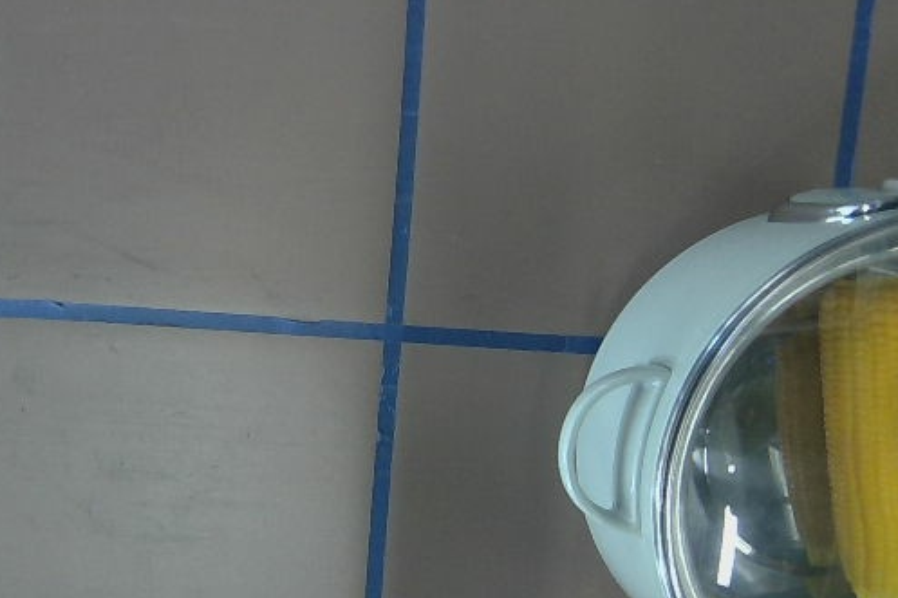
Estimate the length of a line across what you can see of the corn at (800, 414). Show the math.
True span ≈ 12.2 cm
Opposite edges: (793, 330), (813, 564)
Span in the image = sqrt((813 - 793)^2 + (564 - 330)^2) = 235 px
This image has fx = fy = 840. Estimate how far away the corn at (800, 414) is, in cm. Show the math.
Distance from the camera = focal length * true span / span in the image = 840 * 12.2 / 235 = 43.6 cm
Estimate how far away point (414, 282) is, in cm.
46.9
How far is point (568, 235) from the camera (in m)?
0.465
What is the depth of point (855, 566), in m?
0.406
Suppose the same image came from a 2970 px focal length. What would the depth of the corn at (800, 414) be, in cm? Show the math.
Distance from the camera = focal length * true span / span in the image = 2970 * 12.2 / 235 = 154.2 cm
